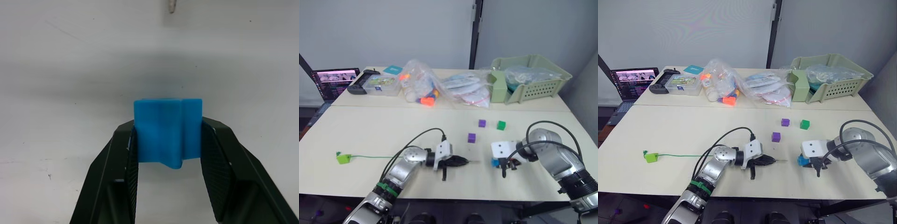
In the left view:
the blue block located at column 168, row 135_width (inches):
1
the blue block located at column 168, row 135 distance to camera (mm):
79
